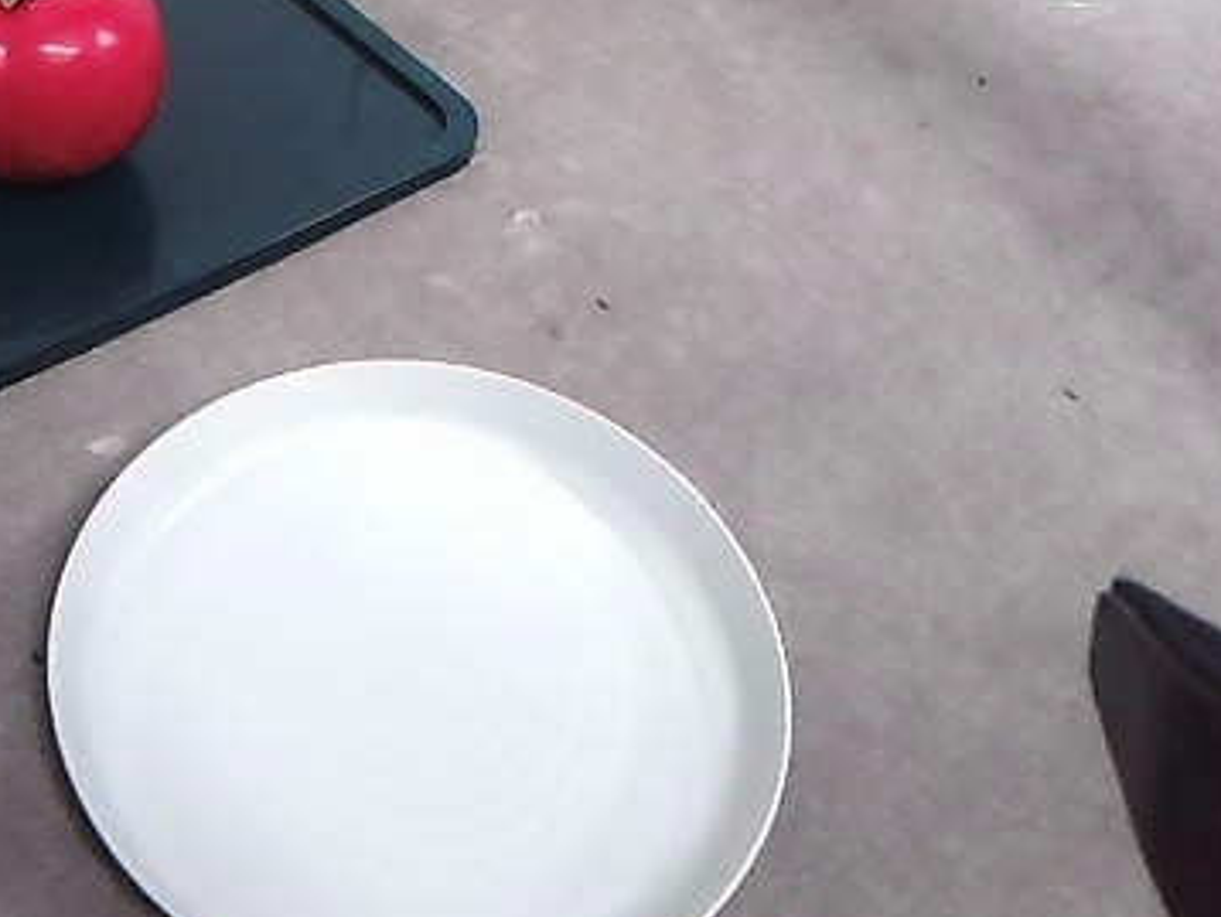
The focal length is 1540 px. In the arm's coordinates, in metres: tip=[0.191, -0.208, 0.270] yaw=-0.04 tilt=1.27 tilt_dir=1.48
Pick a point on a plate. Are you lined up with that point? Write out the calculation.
Plate: at (417, 686)
Going straight down, the gripper lands: below the picture
Gap right in the picture ≈ 0.010 m
Gap up in the picture ≈ 0.169 m
Picture right, in the arm's axes = (cos(yaw), sin(yaw)) = (cos(-0.04), sin(-0.04)) = (0.999, -0.040)
Picture up, in the arm's axes = (-sin(yaw), cos(yaw)) = (0.040, 0.999)
Move = gap right × picture right + gap up × picture up = 0.010 × (0.999, -0.040) + 0.169 × (0.040, 0.999) = (0.017, 0.168) m
New position = tip + move = (0.191, -0.208) + (0.017, 0.168) = (0.208, -0.040) m
Length of the move = √(0.017² + 0.168²) = 0.169 m
Lined up (within 0.02 m)? 0.169 ≥ 0.02, so no
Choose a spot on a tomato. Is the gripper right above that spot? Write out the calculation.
Tomato: at (25, 56)
Going straight down, the gripper lands: below the picture
Gap right in the picture ≈ -0.126 m
Gap up in the picture ≈ 0.323 m
Picture right, in the arm's axes = (cos(yaw), sin(yaw)) = (cos(-0.04), sin(-0.04)) = (0.999, -0.040)
Picture up, in the arm's axes = (-sin(yaw), cos(yaw)) = (0.040, 0.999)
Move = gap right × picture right + gap up × picture up = -0.126 × (0.999, -0.040) + 0.323 × (0.040, 0.999) = (-0.113, 0.328) m
New position = tip + move = (0.191, -0.208) + (-0.113, 0.328) = (0.078, 0.120) m
Length of the move = √((-0.113)² + 0.328²) = 0.347 m
Lined up (within 0.02 m)? 0.347 ≥ 0.02, so no
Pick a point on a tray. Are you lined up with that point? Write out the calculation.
Tray: at (230, 175)
Going straight down, the gripper lands: below the picture
Gap right in the picture ≈ -0.067 m
Gap up in the picture ≈ 0.356 m
Picture right, in the arm's axes = (cos(yaw), sin(yaw)) = (cos(-0.04), sin(-0.04)) = (0.999, -0.040)
Picture up, in the arm's axes = (-sin(yaw), cos(yaw)) = (0.040, 0.999)
Move = gap right × picture right + gap up × picture up = -0.067 × (0.999, -0.040) + 0.356 × (0.040, 0.999) = (-0.053, 0.358) m
New position = tip + move = (0.191, -0.208) + (-0.053, 0.358) = (0.138, 0.150) m
Length of the move = √((-0.053)² + 0.358²) = 0.362 m
Lined up (within 0.02 m)? 0.362 ≥ 0.02, so no
